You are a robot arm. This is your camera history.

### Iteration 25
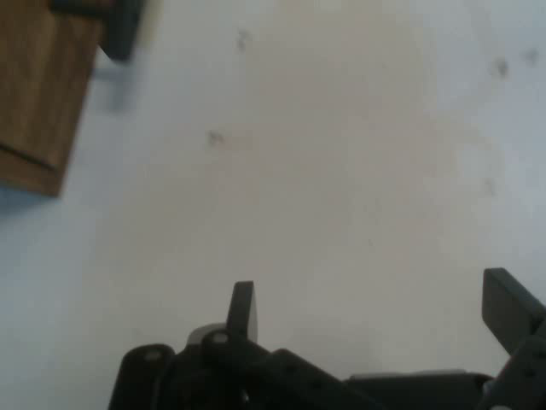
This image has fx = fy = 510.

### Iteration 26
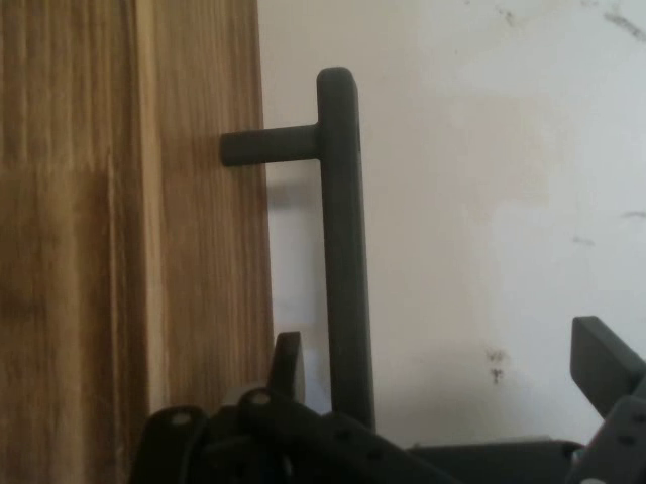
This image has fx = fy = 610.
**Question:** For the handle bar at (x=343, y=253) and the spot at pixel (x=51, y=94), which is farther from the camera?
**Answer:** The handle bar at (x=343, y=253) is further away.

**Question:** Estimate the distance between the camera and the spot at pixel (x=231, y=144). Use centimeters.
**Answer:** Depth: 24.1 centimetres.

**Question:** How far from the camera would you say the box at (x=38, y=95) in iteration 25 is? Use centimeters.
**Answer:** Its depth is about 30.7 centimetres.

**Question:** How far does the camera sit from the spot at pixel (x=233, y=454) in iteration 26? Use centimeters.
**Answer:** 11.9 centimetres.

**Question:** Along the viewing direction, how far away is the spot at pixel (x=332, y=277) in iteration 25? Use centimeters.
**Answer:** 33.3 centimetres.

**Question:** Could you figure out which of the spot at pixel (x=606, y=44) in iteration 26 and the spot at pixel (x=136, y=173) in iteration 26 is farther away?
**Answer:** The spot at pixel (x=606, y=44) in iteration 26 is the farther one.

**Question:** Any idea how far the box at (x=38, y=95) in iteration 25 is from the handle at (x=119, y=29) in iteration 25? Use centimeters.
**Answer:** Around 6.2 centimetres.

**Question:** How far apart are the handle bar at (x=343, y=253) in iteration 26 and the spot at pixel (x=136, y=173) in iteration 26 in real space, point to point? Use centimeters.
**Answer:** Roughly 8.0 centimetres in a straight line.

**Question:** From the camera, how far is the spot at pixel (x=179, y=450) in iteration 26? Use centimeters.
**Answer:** The depth is 11.1 centimetres.

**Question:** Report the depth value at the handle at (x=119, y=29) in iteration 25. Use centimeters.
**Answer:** Maybe 30.2 centimetres.

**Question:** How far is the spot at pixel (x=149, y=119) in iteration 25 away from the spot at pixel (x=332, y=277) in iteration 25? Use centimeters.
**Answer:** Close to 16.8 centimetres.

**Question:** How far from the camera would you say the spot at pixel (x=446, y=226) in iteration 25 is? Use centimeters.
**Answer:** Estimated at 33.0 centimetres.

